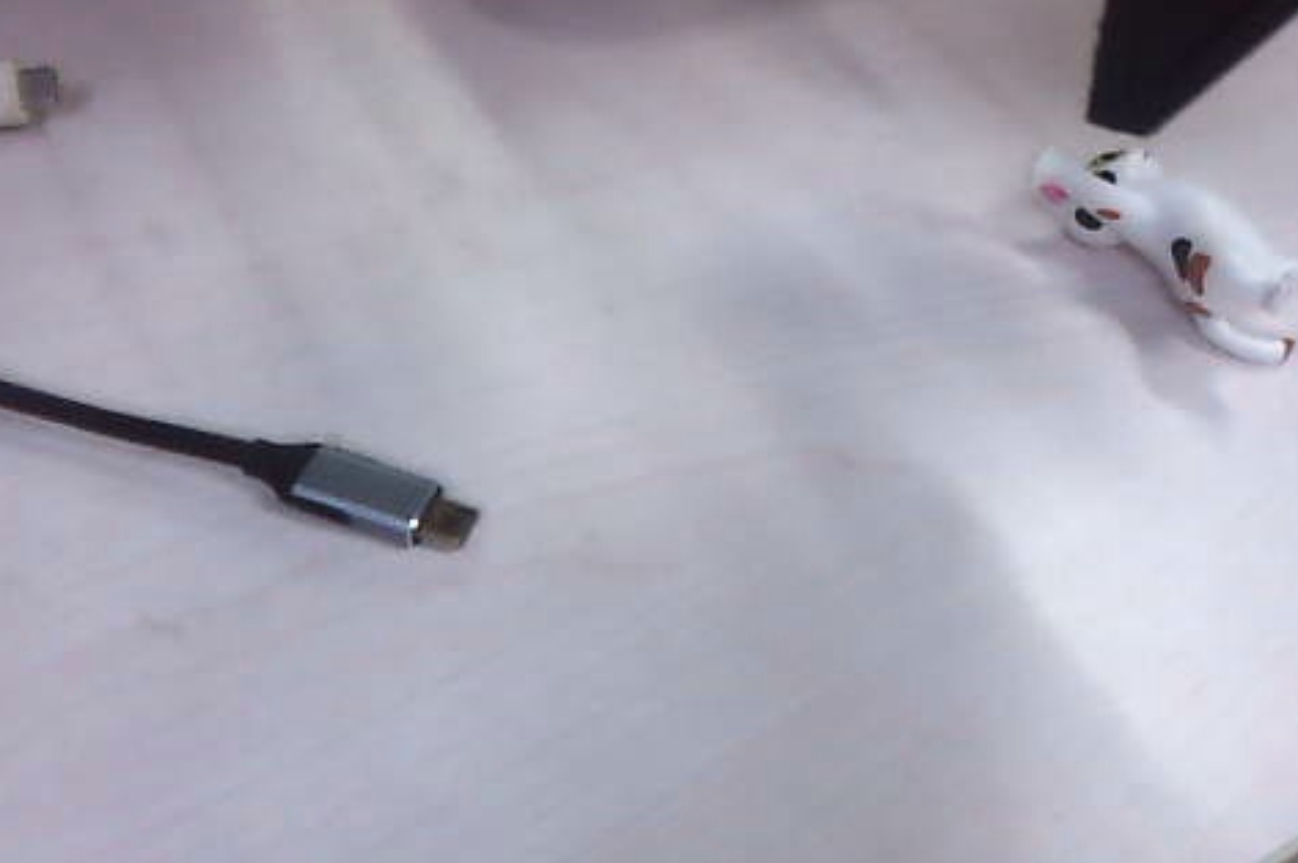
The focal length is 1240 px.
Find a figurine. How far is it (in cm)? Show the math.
Pixel: (1112, 202)
Edge pixels: (1037, 162), (1277, 307)
Apparent size = sqrt((1277 - 1037)^2 + (307 - 162)^2) = 280 px
Actual size: about 5.5 cm
Depth = focal length * actual size / apparent size = 1240 * 5.5 / 280 = 24.4 cm
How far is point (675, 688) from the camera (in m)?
0.183
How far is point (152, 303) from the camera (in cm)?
22.7
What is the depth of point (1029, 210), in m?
0.257
